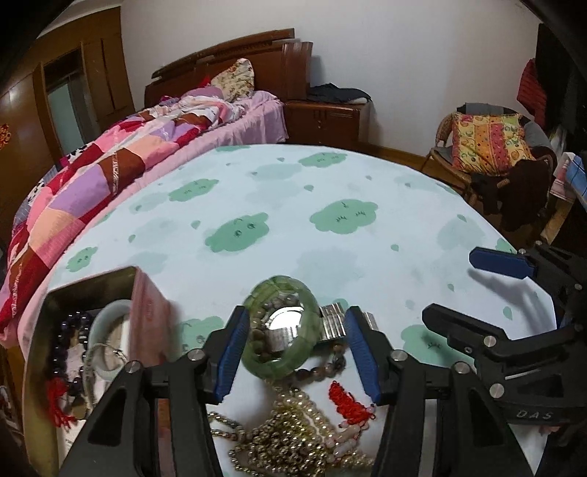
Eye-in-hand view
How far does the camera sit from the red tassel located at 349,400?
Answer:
about 10.7 cm
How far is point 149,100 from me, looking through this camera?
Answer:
about 172.4 cm
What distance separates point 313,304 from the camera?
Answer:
about 12.7 cm
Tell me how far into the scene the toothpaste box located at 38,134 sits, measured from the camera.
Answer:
I can't find the toothpaste box in this picture.
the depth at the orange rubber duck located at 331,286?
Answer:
No orange rubber duck in view, so I can't say.
